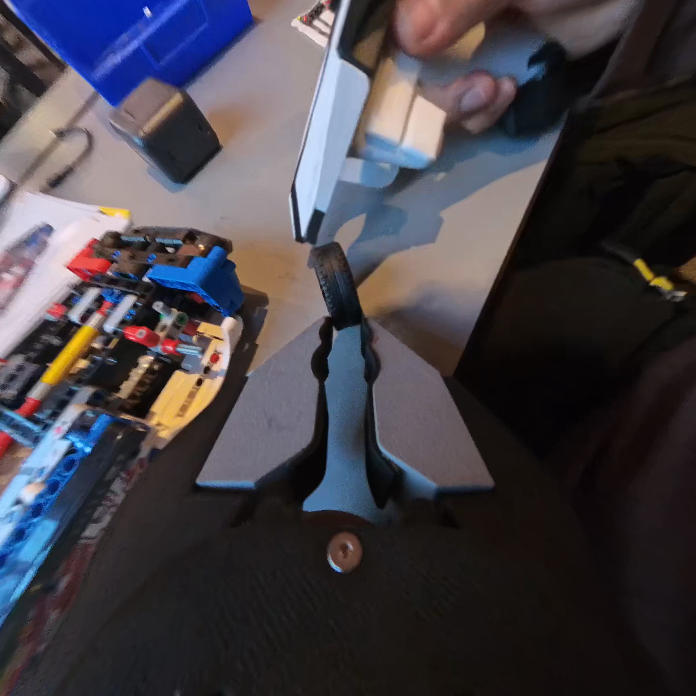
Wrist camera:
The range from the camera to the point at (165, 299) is 15.9 cm.
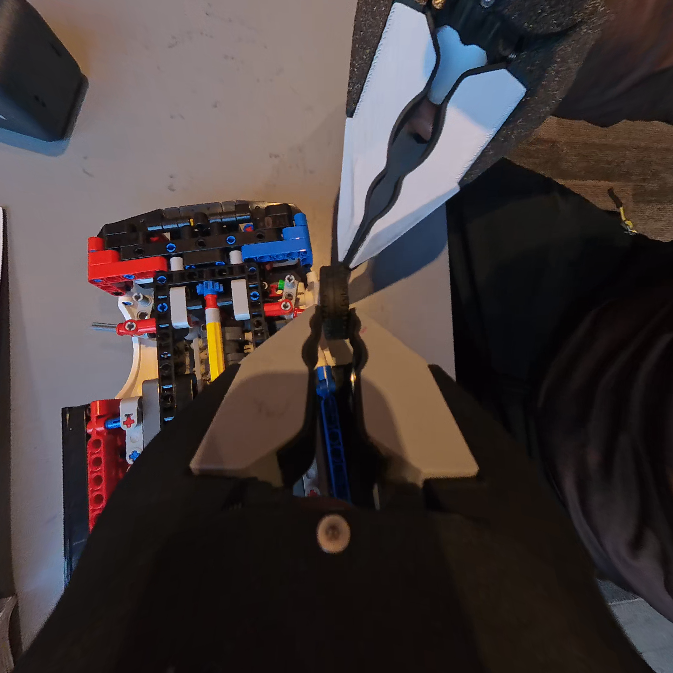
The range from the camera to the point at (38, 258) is 19.1 cm.
